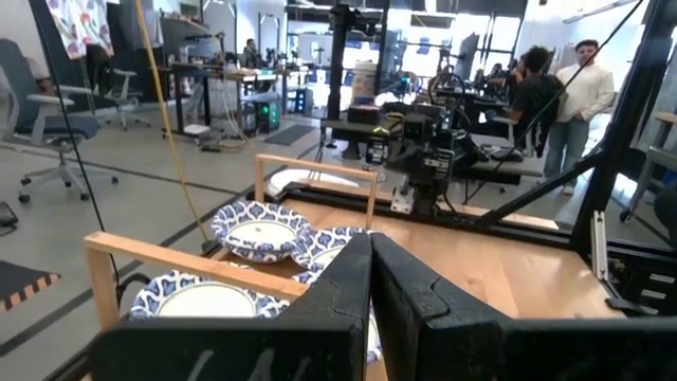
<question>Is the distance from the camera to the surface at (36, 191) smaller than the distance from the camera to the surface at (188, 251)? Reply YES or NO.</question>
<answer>NO.</answer>
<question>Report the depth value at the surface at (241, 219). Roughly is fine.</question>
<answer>Roughly 68 cm.</answer>
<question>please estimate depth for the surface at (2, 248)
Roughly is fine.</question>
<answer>Roughly 196 cm.</answer>
